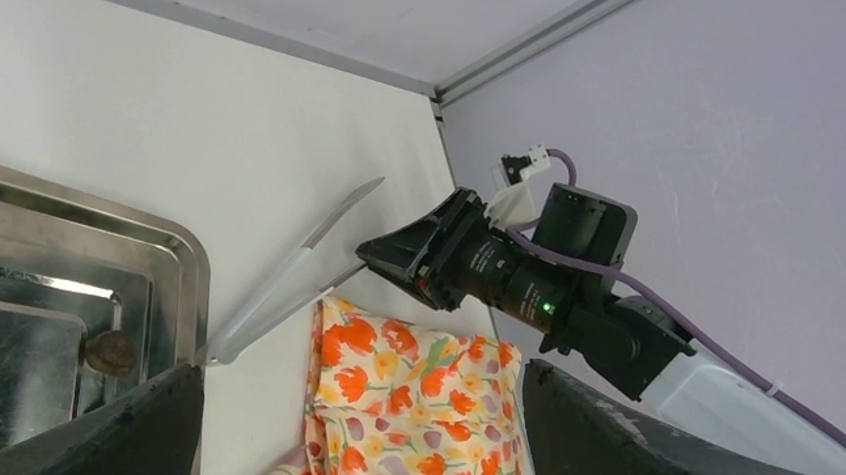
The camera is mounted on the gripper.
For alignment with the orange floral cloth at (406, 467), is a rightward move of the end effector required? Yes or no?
Yes

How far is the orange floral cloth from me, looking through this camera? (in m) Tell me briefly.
Somewhere near 0.55 meters.

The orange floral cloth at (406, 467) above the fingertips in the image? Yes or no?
No.

